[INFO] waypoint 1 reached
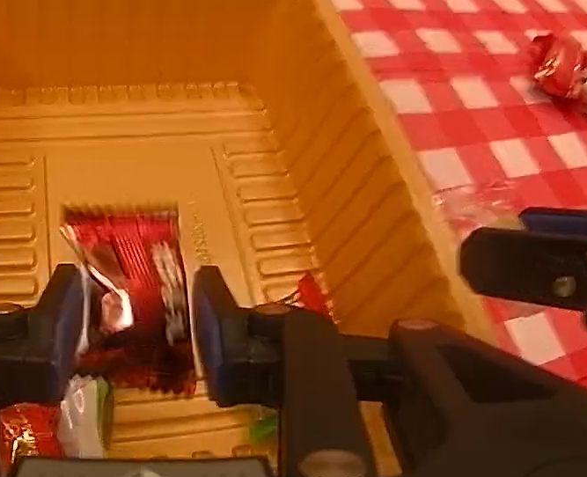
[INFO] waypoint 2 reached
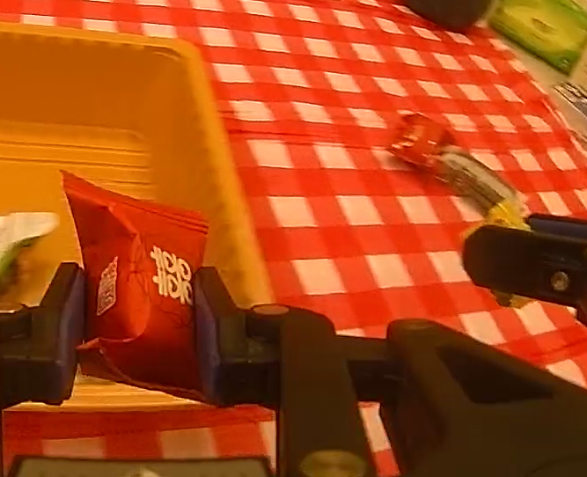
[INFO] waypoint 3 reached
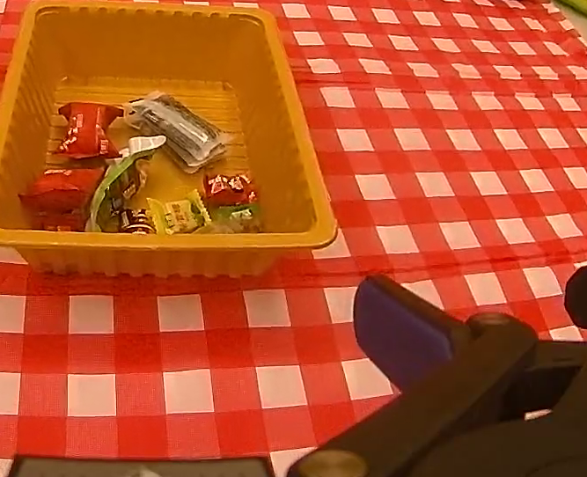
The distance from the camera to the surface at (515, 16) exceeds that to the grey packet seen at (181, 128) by 0.304 m.
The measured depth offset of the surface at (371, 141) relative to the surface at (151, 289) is 0.148 m.
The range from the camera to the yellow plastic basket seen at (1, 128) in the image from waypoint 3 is 0.392 m.
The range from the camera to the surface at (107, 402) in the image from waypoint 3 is 0.356 m.
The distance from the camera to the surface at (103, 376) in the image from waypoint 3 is 0.366 m.
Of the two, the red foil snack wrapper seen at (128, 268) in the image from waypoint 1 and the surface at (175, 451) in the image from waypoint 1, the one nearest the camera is the red foil snack wrapper seen at (128, 268) in the image from waypoint 1.
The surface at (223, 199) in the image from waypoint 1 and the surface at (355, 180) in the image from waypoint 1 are 0.067 m apart.
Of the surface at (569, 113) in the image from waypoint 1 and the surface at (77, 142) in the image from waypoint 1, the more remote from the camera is the surface at (569, 113) in the image from waypoint 1.
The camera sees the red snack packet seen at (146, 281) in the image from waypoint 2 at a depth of 0.135 m.
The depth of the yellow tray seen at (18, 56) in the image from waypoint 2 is 0.391 m.
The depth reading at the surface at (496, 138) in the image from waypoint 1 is 0.398 m.
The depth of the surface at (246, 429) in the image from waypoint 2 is 0.333 m.
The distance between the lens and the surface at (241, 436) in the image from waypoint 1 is 0.252 m.
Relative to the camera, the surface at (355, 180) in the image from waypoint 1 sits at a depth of 0.291 m.
